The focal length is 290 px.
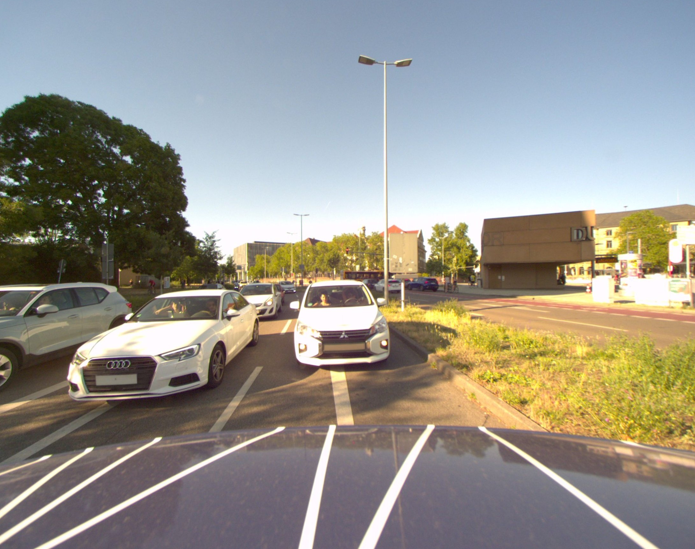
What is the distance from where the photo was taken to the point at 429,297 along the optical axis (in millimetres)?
23907

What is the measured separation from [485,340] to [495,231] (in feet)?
95.2

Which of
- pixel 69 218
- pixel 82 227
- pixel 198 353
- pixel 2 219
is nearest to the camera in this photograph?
pixel 198 353

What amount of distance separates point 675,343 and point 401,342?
6705 mm

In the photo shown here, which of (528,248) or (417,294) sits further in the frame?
(528,248)

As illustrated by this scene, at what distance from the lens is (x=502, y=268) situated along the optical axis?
3415 centimetres

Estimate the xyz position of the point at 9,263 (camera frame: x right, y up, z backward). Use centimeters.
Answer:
(-1145, 36, -924)

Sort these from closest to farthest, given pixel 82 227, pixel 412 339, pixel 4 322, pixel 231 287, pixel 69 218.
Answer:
pixel 4 322 < pixel 412 339 < pixel 82 227 < pixel 69 218 < pixel 231 287

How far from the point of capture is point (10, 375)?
4.19 m

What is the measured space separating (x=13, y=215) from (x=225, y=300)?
937cm

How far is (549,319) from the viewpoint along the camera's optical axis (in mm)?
11319

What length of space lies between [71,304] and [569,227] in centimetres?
3567

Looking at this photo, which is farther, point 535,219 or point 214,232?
point 214,232

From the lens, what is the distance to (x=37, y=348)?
4618 millimetres

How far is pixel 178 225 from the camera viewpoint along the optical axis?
30.3 metres

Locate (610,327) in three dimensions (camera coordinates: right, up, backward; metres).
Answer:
(8.22, -1.67, -9.56)

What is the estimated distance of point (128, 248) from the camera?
25307 millimetres

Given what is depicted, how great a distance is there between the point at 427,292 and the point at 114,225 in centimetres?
3032

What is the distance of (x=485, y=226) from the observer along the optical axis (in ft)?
104

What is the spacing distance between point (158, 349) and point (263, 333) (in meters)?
5.50

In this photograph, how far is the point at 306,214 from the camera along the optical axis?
1898 inches

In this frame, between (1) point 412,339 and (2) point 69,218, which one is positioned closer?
(1) point 412,339

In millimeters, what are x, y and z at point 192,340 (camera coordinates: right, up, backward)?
(-2198, -941, -3978)
